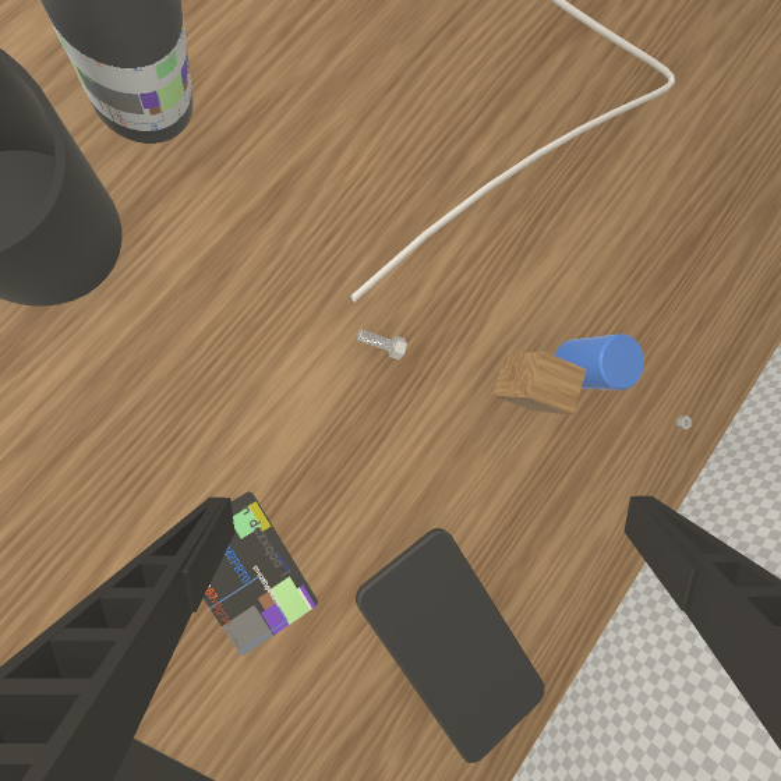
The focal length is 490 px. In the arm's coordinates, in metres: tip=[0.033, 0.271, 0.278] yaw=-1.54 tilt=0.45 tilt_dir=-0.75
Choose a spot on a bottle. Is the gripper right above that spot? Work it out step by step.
Bottle: pixel (129, 63)
Going straight down, the gripper lands at: (316, 438)
Gap right in the picture ≈ -0.089 m
Gap up in the picture ≈ 0.170 m
Picture right, in the arm's axes = (cos(yaw), sin(yaw)) = (cos(-1.54), sin(-1.54)) = (0.031, -1.000)
Picture up, in the arm's axes = (-sin(yaw), cos(yaw)) = (1.000, 0.031)
Move = gap right * picture right + gap up * picture up = -0.089 * (0.031, -1.000) + 0.170 * (1.000, 0.031) = (0.167, 0.094) m
Target = tip + move = (0.033, 0.271) + (0.167, 0.094) = (0.200, 0.365) m
Length of the move = sqrt(0.167^2 + 0.094^2) = 0.192 m
Lined up (within 0.02 m)? 0.192 >= 0.02, so no
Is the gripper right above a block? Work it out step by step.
Block: pixel (540, 382)
Going straight down, the gripper lands at: (316, 438)
Gap right in the picture ≈ 0.134 m
Gap up in the picture ≈ 0.034 m
Picture right, in the arm's axes = (cos(yaw), sin(yaw)) = (cos(-1.54), sin(-1.54)) = (0.031, -1.000)
Picture up, in the arm's axes = (-sin(yaw), cos(yaw)) = (1.000, 0.031)
Move = gap right * picture right + gap up * picture up = 0.134 * (0.031, -1.000) + 0.034 * (1.000, 0.031) = (0.038, -0.133) m
Target = tip + move = (0.033, 0.271) + (0.038, -0.133) = (0.071, 0.138) m
Length of the move = sqrt(0.038^2 + (-0.133)^2) = 0.138 m
Lined up (within 0.02 m)? 0.138 >= 0.02, so no
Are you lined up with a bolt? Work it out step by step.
Bolt: pixel (384, 343)
Going straight down, the gripper lands at: (316, 438)
Gap right in the picture ≈ 0.043 m
Gap up in the picture ≈ 0.060 m
Picture right, in the arm's axes = (cos(yaw), sin(yaw)) = (cos(-1.54), sin(-1.54)) = (0.031, -1.000)
Picture up, in the arm's axes = (-sin(yaw), cos(yaw)) = (1.000, 0.031)
Move = gap right * picture right + gap up * picture up = 0.043 * (0.031, -1.000) + 0.060 * (1.000, 0.031) = (0.061, -0.041) m
Target = tip + move = (0.033, 0.271) + (0.061, -0.041) = (0.094, 0.230) m
Length of the move = sqrt(0.061^2 + (-0.041)^2) = 0.073 m
Lined up (within 0.02 m)? 0.073 >= 0.02, so no
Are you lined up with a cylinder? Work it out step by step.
Cylinder: pixel (605, 360)
Going straight down, the gripper lands at: (316, 438)
Gap right in the picture ≈ 0.180 m
Gap up in the picture ≈ 0.047 m
Picture right, in the arm's axes = (cos(yaw), sin(yaw)) = (cos(-1.54), sin(-1.54)) = (0.031, -1.000)
Picture up, in the arm's axes = (-sin(yaw), cos(yaw)) = (1.000, 0.031)
Move = gap right * picture right + gap up * picture up = 0.180 * (0.031, -1.000) + 0.047 * (1.000, 0.031) = (0.053, -0.179) m
Target = tip + move = (0.033, 0.271) + (0.053, -0.179) = (0.086, 0.092) m
Length of the move = sqrt(0.053^2 + (-0.179)^2) = 0.187 m
Lined up (within 0.02 m)? 0.187 >= 0.02, so no
